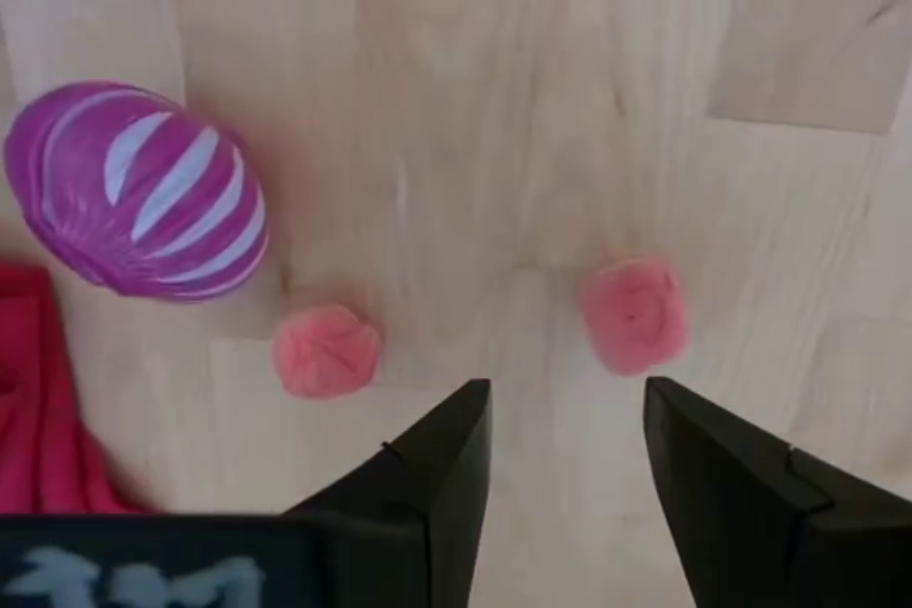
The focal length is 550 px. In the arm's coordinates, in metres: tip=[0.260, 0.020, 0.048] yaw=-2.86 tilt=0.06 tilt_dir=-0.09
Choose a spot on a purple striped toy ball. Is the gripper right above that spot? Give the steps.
Purple striped toy ball: at (130, 178)
Going straight down, the gripper lands at: (561, 304)
Error right in the picture ~ -0.088 m
Error up in the picture ~ 0.041 m
Picture right, in the arm's axes = (cos(yaw), sin(yaw)) = (cos(-2.86), sin(-2.86)) = (-0.961, -0.278)
Picture up, in the arm's axes = (-sin(yaw), cos(yaw)) = (0.278, -0.961)
Move = error right * picture right + error up * picture up = -0.088 * (-0.961, -0.278) + 0.041 * (0.278, -0.961) = (0.096, -0.015) m
New position = tip + move = (0.260, 0.020) + (0.096, -0.015) = (0.356, 0.005) m
Length of the move = sqrt(0.096**2 + (-0.015)**2) = 0.097 m
Lined up (within 0.02 m)? 0.097 >= 0.02, so no
